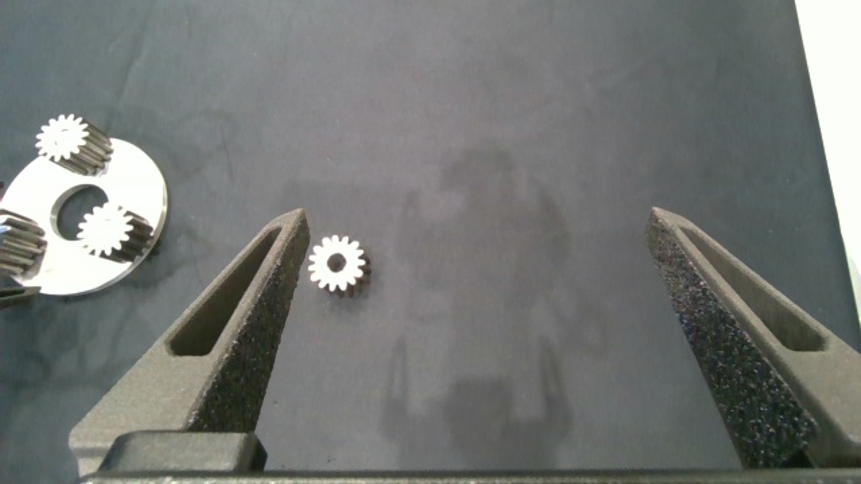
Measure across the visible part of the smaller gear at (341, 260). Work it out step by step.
Real span ≈ 3.9 cm
Opposite edges: (328, 291), (349, 242)
Span in pixels = sqrt((349 - 328)^2 + (291 - 242)^2) = 53 px
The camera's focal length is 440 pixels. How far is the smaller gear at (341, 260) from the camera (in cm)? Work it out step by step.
Distance = focal length * real span / span in pixels = 440 * 3.9 / 53 = 32.4 cm
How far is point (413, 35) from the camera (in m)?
0.406
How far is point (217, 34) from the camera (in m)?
0.416
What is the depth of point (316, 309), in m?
0.339
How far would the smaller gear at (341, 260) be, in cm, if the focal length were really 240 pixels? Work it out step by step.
Distance = focal length * real span / span in pixels = 240 * 3.9 / 53 = 17.7 cm
